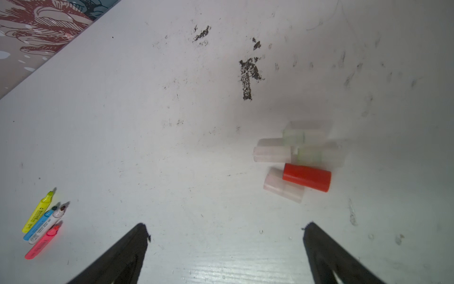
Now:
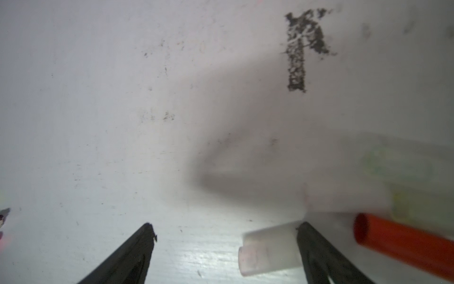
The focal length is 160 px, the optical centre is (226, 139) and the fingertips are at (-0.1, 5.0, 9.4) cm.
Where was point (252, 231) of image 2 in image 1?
[230, 181]
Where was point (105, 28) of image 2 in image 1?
[139, 74]
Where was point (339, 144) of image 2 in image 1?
[270, 125]
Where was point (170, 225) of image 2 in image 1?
[183, 188]
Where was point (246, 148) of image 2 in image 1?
[224, 134]
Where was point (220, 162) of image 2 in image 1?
[211, 144]
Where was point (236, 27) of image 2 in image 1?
[215, 69]
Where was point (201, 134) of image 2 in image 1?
[199, 130]
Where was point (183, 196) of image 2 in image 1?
[190, 169]
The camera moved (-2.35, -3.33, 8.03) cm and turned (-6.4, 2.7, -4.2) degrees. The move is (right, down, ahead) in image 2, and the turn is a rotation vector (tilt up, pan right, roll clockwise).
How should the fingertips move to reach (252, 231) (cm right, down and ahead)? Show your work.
In image 1: (230, 181)
Lens distortion: small
With the camera's turn undone = (230, 181) rotated by (6.4, -2.7, 4.2) degrees = (220, 162)
Parallax in y = 162 - 231 = -69 px
Pixels from centre = 162 - 139 = 23 px
Depth = (focal length × move down - pixels from centre × move ahead) / parallax = (160 × (-3.33) - 23 × 8.03) / (-69) = (-532.8 - 184.69) / (-69) = -717.49 / (-69) = 10.4 cm
Right of the camera ≈ 1.7 cm
Down from the camera ≈ 5.6 cm
From the fingertips = (right, down, depth) - fingertips = (1.7, 5.6, 10.4) - (-0.1, 5.0, 9.4) = (1.8, 0.6, 1.0) cm
Between the fingers? maybe
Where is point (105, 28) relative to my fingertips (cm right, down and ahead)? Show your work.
In image 1: (139, 74)
Lens distortion: small
With the camera's turn undone = (139, 74) rotated by (6.4, -2.7, 4.2) degrees = (130, 43)
Parallax in x = 130 - 105 = 25 px
Pixels from centre = 130 - 226 = -96 px
Depth = (focal length × move right - pixels from centre × move ahead) / parallax = (160 × (-2.35) - (-96) × 8.03) / 25 = (-376 - (-770.88)) / 25 = 394.88 / 25 = 15.8 cm
Right of the camera ≈ -12.0 cm
Down from the camera ≈ -10.3 cm
From the fingertips = (right, down, depth) - fingertips = (-12.0, -10.3, 15.8) - (-0.1, 5.0, 9.4) = (-11.9, -15.3, 6.4) cm
Between the fingers? no
